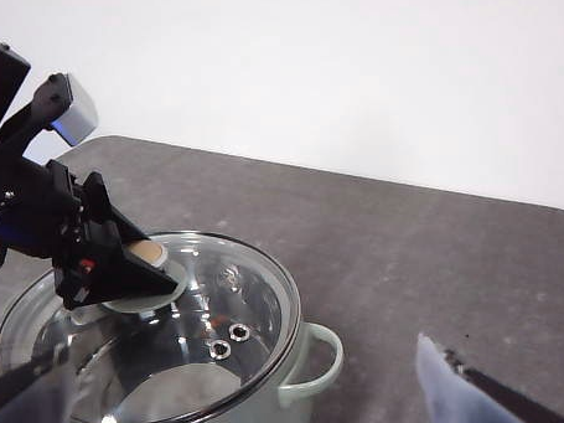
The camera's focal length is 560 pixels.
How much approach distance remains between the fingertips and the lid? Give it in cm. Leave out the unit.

35.7

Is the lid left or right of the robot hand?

left

